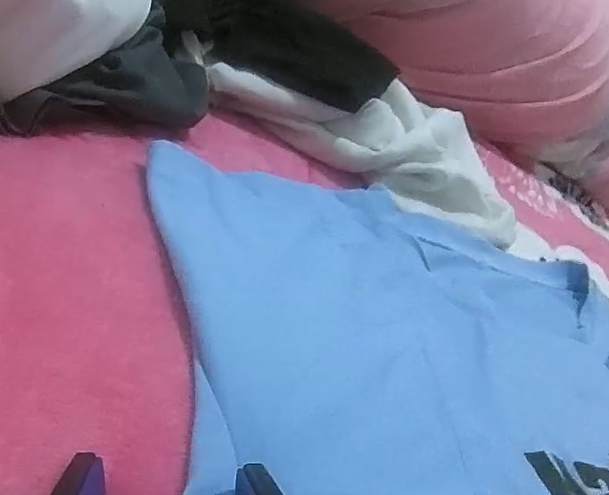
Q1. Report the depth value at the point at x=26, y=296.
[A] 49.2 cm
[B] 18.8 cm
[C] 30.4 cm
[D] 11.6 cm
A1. [B] 18.8 cm

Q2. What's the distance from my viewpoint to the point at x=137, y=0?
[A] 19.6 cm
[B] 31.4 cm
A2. [B] 31.4 cm

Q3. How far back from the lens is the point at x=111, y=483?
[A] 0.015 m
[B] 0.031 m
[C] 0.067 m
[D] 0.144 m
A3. [D] 0.144 m

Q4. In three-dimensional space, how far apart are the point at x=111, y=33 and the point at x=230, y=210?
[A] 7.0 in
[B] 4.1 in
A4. [B] 4.1 in

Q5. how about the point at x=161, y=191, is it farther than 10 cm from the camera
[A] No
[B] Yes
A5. [B] Yes

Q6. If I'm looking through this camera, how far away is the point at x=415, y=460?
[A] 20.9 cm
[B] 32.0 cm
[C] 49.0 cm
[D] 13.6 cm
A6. [A] 20.9 cm

